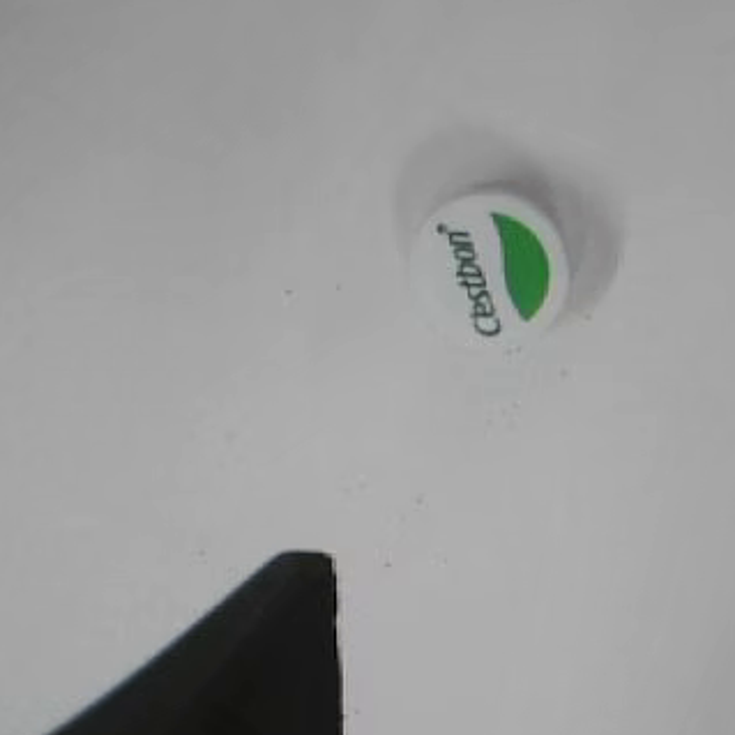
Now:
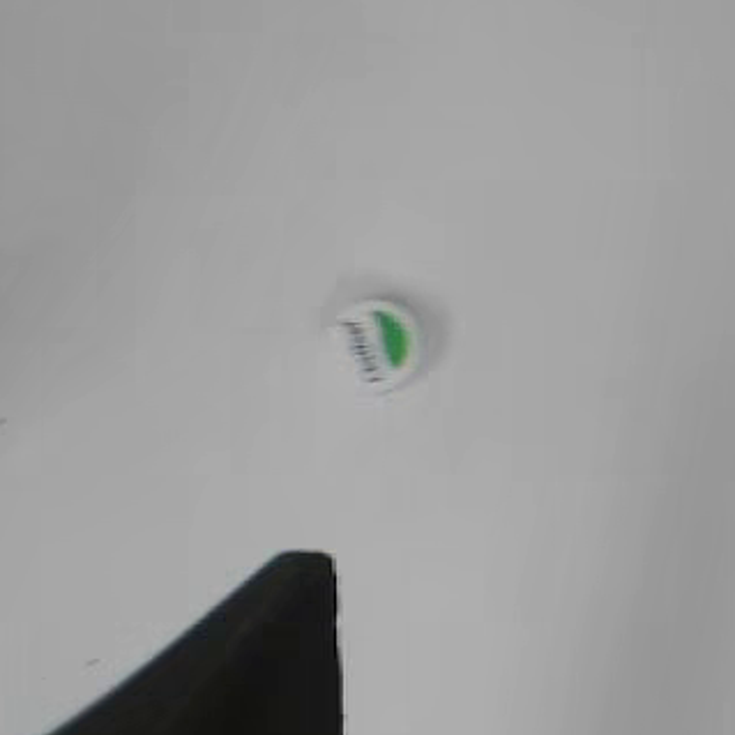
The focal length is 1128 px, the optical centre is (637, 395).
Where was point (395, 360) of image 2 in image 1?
[524, 300]
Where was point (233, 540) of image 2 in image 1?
[244, 541]
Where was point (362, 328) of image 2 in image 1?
[472, 243]
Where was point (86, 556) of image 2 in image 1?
[17, 536]
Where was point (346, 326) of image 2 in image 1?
[448, 235]
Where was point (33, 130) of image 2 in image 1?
out of view
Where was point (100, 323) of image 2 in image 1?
[32, 167]
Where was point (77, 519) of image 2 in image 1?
[2, 479]
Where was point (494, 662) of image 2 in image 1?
out of view
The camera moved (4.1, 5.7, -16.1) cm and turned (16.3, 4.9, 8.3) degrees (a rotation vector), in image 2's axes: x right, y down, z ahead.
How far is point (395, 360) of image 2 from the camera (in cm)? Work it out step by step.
Same point in image 1: (524, 300)
Lens distortion: small
Corrected for the turn = (524, 300) rotated by (-16.3, -4.9, -8.3) degrees = (433, 649)
Parallax in y = 649 - 360 = 289 px
Pixels from centre = 649 - 395 = 254 px
Depth = (focal length * move down - pixels from centre * move ahead) / parallax = (1128 * 5.7 - 254 * (-16.1)) / 289 = (6429.6 - (-4089.4)) / 289 = 10519 / 289 = 36.4 cm
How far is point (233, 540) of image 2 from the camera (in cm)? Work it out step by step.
Same point in image 1: (244, 541)
Lens distortion: small
Corrected for the turn = (244, 541) rotated by (-16.3, -4.9, -8.3) degrees = (143, 974)
Parallax in y = 974 - 540 = 434 px
Pixels from centre = 974 - 395 = 579 px
Depth = (focal length * move down - pixels from centre * move ahead) / parallax = (1128 * 5.7 - 579 * (-16.1)) / 434 = (6429.6 - (-9321.9)) / 434 = 15751.5 / 434 = 36.3 cm
